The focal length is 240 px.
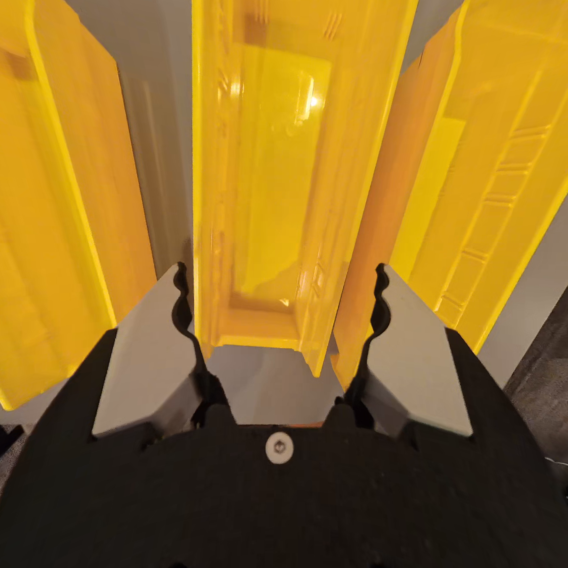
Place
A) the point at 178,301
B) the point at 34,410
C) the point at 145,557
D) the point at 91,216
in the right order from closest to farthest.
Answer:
the point at 145,557
the point at 178,301
the point at 91,216
the point at 34,410

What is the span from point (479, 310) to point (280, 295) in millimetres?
191

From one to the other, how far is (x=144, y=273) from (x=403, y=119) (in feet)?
0.850

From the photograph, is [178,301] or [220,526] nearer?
[220,526]

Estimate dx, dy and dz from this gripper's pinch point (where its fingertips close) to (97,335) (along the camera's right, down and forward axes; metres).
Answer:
(-0.219, 0.076, 0.129)

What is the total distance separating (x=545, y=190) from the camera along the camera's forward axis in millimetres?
166

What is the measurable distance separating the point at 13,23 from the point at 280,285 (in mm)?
275

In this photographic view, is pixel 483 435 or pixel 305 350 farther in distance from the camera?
pixel 305 350

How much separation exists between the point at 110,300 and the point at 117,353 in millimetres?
114

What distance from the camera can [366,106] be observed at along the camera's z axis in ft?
0.505

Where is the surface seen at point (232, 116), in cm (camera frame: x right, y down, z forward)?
(-4.0, -13.1, 18.7)

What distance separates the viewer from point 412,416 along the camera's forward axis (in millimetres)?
59

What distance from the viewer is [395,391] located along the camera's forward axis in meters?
0.064

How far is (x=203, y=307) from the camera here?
0.181 m

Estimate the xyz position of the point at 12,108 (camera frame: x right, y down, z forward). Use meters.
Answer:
(-0.213, -0.138, 0.187)

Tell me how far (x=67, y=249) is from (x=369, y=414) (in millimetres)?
300

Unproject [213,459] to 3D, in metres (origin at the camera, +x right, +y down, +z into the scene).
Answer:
(-0.014, 0.035, 0.048)

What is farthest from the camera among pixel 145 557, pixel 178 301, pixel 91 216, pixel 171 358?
pixel 91 216

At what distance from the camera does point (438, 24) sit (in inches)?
7.77

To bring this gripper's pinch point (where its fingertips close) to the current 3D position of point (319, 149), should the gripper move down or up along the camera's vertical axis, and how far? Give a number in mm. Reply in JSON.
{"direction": "up", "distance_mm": 113}

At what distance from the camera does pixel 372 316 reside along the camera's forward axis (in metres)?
0.108

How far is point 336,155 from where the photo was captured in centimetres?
19.6

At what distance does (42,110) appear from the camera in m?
0.201

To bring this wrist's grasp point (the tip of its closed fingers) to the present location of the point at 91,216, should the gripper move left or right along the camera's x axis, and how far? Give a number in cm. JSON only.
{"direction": "left", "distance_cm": 11.8}

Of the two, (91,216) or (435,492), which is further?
(91,216)

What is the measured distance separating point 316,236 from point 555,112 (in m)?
0.182

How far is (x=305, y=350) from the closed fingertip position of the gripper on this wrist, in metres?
0.119
